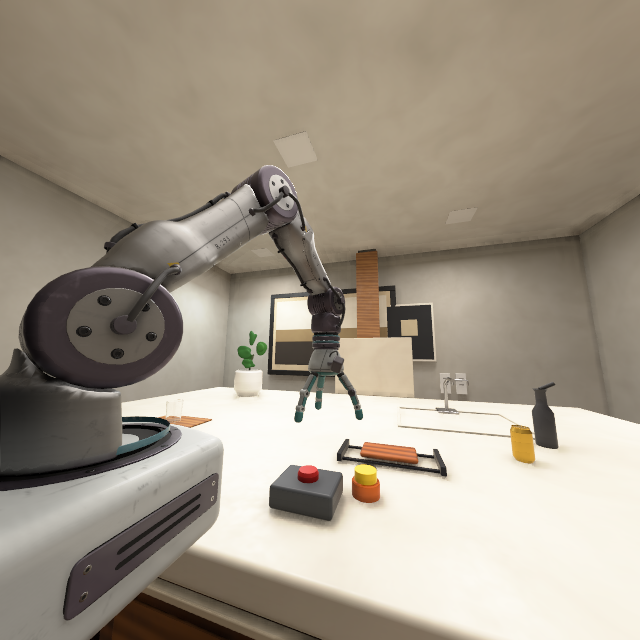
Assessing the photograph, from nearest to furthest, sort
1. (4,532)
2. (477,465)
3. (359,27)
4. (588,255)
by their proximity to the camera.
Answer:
(4,532) < (477,465) < (359,27) < (588,255)

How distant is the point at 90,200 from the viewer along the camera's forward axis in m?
2.239

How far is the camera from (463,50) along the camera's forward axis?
1.120m

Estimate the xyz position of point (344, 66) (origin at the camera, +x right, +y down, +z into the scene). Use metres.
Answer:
(0.123, -1.269, 1.187)

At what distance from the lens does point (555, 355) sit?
2.650m

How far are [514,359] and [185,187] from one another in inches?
151.52

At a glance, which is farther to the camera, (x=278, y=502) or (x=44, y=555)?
(x=278, y=502)

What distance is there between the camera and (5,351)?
173.1 centimetres

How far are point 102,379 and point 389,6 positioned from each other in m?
1.630

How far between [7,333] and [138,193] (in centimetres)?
145.8

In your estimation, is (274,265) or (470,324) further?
(274,265)

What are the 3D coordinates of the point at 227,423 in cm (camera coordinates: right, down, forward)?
(-47.5, 53.1, 121.7)

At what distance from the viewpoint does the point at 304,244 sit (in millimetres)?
436

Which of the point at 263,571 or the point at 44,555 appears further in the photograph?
the point at 263,571

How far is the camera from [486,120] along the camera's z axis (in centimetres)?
144.7

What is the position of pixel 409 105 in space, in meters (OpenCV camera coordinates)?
(0.516, -1.236, 1.366)

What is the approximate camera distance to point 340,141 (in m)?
1.599

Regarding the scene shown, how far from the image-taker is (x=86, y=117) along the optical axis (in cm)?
145.7

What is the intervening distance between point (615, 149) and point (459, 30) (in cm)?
153.8

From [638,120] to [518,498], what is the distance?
2.348 m

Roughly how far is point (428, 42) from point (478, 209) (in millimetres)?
1613

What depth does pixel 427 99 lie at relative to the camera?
133.4cm

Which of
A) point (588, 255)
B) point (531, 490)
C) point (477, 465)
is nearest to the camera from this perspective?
point (531, 490)
